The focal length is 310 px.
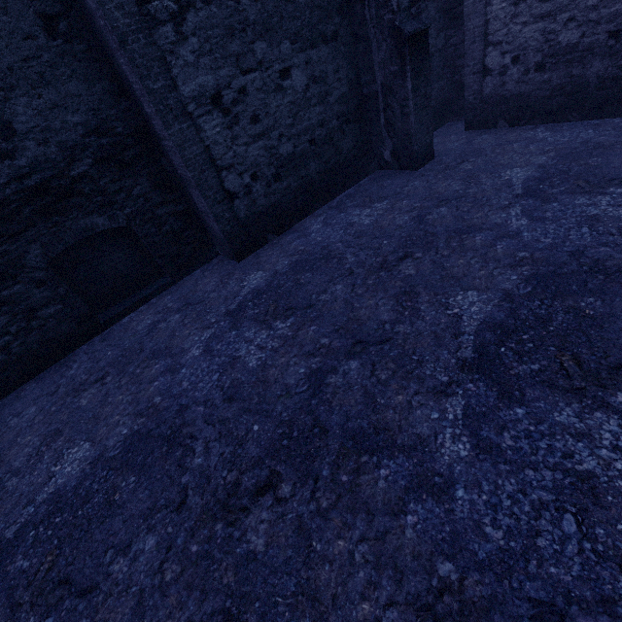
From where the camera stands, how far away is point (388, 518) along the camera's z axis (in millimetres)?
2141

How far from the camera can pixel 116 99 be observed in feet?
15.3

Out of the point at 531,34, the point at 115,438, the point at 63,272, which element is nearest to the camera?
the point at 115,438

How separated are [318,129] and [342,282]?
3.57m

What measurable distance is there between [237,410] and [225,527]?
106 centimetres

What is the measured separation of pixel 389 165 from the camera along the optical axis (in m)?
7.06

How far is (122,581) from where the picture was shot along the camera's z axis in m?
2.37

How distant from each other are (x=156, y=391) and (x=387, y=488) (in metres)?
2.99

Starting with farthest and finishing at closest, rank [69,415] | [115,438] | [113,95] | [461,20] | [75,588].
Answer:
[461,20]
[113,95]
[69,415]
[115,438]
[75,588]

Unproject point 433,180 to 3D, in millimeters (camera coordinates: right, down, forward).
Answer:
(2367, -2517, 5988)

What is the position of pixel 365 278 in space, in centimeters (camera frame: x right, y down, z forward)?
(76, -45, 430)

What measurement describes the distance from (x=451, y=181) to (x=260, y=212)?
358cm

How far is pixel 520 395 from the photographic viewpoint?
2479 mm

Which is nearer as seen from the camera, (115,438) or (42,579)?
(42,579)

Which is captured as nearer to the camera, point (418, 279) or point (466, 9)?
point (418, 279)

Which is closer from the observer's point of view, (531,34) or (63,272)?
(63,272)

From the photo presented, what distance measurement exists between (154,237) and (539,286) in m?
5.83

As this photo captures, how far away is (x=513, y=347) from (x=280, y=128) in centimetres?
514

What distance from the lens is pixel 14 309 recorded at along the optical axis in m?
4.68

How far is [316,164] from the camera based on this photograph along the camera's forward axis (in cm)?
631

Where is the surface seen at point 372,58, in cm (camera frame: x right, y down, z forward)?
(116, -476, 587)

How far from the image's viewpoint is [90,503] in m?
2.97

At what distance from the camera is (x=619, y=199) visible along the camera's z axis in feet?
12.7
